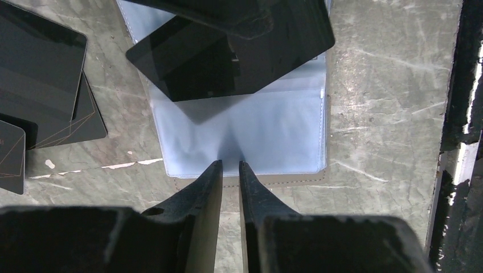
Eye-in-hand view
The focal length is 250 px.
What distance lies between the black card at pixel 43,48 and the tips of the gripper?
4.9 in

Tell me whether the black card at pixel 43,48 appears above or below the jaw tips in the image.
above

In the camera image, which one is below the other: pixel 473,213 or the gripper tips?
pixel 473,213

